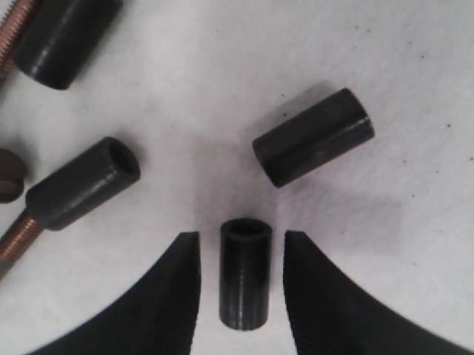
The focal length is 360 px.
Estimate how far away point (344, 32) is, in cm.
11.7
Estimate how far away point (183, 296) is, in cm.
9.1
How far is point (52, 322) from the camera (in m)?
0.148
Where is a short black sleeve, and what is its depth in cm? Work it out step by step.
Position in the image: (246, 282)
Edge pixels: (244, 330), (246, 218)
Apparent span = √((246 - 244)² + (330 - 218)²) = 112 px
Actual span ≈ 3.8 cm
Depth = focal length · actual span / apparent span = 360 · 3.8 / 112 = 12.2 cm
